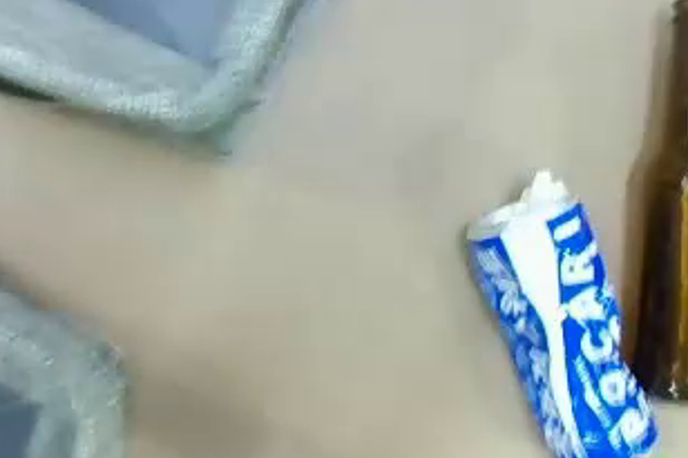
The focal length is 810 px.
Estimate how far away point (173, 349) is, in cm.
34.5
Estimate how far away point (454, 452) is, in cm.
37.7
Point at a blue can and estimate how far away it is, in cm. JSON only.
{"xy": [539, 266], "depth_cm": 32.8}
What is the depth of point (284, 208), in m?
0.350
